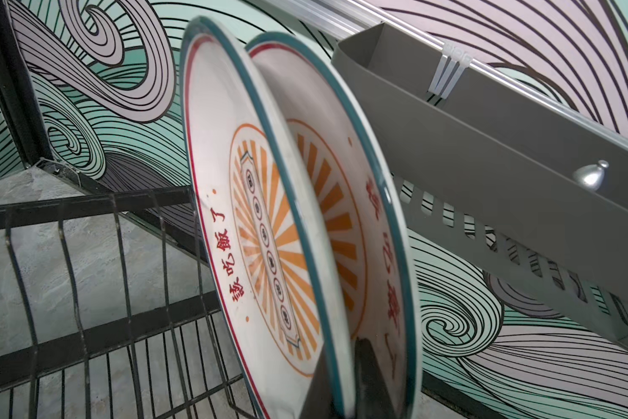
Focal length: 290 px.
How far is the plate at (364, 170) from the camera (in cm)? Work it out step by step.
Actual span ~ 11.1 cm
Opposite edges: (290, 35), (419, 387)
Apparent span = sqrt((419 - 290)**2 + (387 - 35)**2) = 375 px
Distance from the camera = focal length * actual span / apparent span = 290 * 11.1 / 375 = 8.6 cm
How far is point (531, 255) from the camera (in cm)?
15.0
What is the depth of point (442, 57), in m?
0.22
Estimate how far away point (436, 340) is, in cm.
43.9
